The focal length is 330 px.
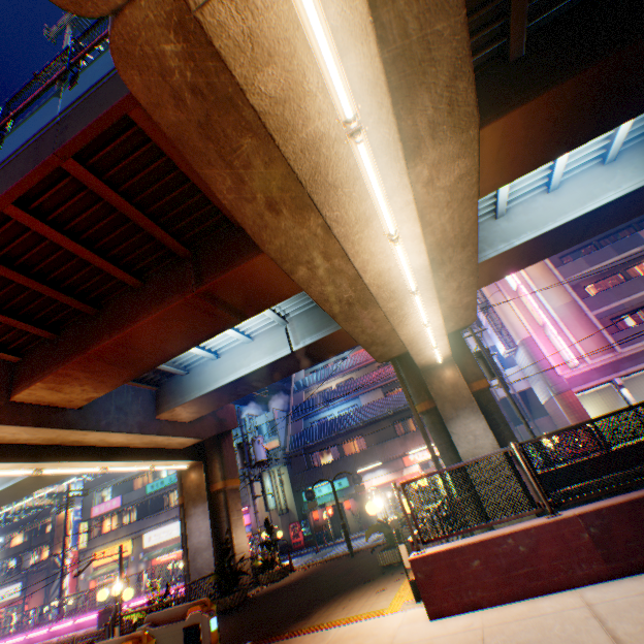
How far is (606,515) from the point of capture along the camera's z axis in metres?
5.46

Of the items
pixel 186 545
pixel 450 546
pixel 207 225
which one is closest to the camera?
pixel 450 546

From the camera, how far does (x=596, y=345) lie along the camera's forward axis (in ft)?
78.8

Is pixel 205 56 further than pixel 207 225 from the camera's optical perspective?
No

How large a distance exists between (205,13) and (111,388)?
1159 cm

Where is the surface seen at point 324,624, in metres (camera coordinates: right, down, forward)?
(0.05, 6.73, 7.35)

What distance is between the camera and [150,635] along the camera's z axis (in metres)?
6.29

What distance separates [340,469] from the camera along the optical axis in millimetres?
27176

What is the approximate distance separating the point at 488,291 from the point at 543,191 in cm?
1864

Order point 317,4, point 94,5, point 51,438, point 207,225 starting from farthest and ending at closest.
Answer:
point 51,438, point 207,225, point 94,5, point 317,4

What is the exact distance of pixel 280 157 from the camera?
17.6 feet

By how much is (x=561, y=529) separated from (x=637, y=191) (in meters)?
10.6

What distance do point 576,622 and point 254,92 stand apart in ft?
25.2

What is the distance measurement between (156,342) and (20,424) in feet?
16.1

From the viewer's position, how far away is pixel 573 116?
7076 mm

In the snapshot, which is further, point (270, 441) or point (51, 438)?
point (270, 441)

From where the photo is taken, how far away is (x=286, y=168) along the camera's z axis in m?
5.51

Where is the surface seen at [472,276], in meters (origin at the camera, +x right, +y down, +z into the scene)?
(4.58, -1.40, 10.12)

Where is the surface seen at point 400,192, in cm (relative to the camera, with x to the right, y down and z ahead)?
(131, -215, 549)

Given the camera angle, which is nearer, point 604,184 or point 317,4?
point 317,4

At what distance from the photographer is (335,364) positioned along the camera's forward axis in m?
36.1

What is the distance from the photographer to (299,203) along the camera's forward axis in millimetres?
5998

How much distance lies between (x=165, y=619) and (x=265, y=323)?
360 inches
